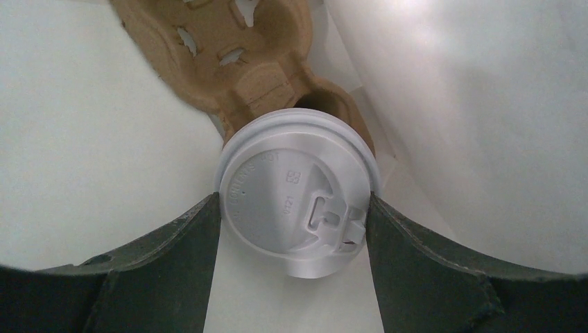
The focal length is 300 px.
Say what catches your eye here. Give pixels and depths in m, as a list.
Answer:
- brown cardboard carrier [235,62]: 0.225 m
- takeout coffee [298,191]: 0.140 m

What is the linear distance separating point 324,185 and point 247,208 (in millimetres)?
39

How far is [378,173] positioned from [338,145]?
0.090 feet

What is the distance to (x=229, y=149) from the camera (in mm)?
140

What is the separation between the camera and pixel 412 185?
0.926 feet

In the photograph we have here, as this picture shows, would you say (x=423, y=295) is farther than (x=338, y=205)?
No

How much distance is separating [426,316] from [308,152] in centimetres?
7.7

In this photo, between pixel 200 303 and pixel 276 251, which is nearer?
pixel 200 303

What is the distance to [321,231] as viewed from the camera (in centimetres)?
14.6

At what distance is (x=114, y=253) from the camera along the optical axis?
0.261ft

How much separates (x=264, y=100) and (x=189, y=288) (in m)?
0.146

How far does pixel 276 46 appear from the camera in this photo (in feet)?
0.713

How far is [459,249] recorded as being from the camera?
8.2 cm

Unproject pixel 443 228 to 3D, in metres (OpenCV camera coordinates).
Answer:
(0.148, 0.062, 0.300)

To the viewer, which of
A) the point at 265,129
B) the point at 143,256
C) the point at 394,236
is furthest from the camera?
the point at 265,129

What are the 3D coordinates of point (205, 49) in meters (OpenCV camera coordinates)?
(-0.068, -0.087, 0.221)

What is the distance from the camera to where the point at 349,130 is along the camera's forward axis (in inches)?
5.33

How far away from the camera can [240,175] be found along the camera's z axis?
13.8 cm
